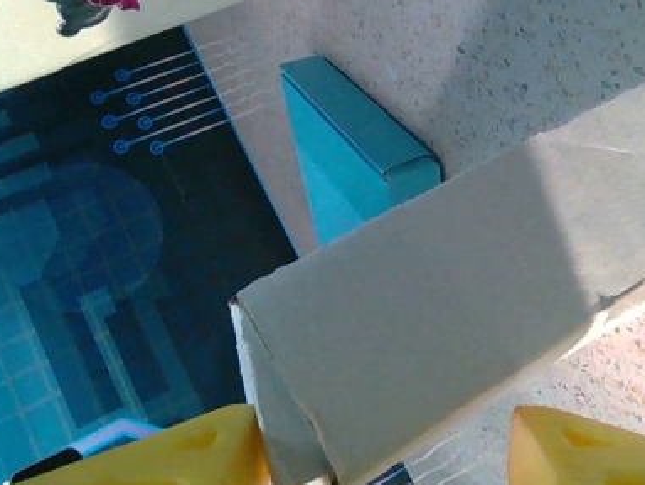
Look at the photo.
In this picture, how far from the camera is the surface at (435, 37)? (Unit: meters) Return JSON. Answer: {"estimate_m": 0.269}
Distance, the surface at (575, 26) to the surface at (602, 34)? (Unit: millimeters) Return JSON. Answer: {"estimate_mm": 11}
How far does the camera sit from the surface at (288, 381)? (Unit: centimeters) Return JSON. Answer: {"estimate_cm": 8.3}
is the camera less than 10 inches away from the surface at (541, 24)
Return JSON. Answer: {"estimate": true}
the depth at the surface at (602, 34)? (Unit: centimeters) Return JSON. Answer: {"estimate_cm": 18.0}
